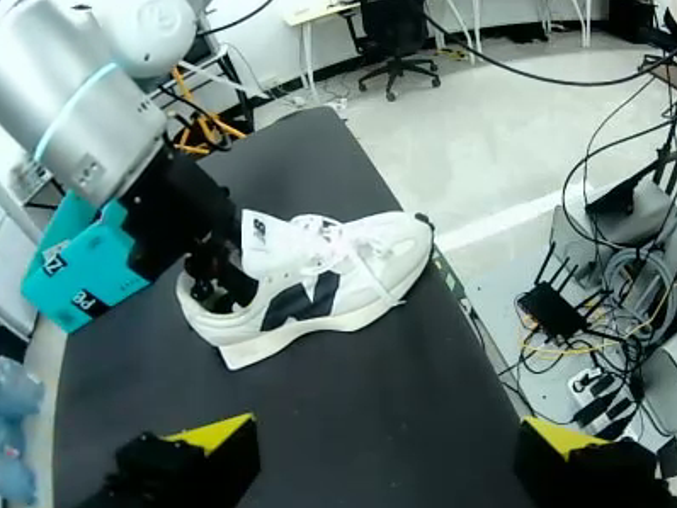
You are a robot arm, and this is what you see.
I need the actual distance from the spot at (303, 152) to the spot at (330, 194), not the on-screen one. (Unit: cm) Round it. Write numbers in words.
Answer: eighteen centimetres
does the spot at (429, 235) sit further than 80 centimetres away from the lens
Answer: no
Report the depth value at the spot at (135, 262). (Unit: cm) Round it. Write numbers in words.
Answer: twenty-nine centimetres
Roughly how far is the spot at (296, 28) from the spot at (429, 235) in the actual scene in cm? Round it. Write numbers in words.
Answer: three hundred seventeen centimetres
